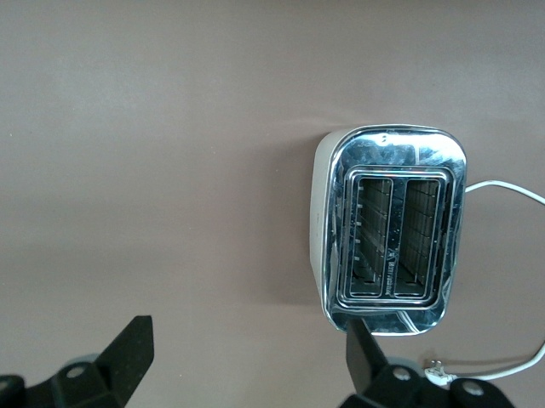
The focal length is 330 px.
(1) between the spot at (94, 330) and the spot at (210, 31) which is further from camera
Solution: I'd go with the spot at (94, 330).
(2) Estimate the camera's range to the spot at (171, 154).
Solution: That's 531 millimeters.
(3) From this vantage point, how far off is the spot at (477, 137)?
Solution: 522 millimeters or so.
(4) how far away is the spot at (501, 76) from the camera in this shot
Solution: Roughly 504 millimeters from the viewpoint.
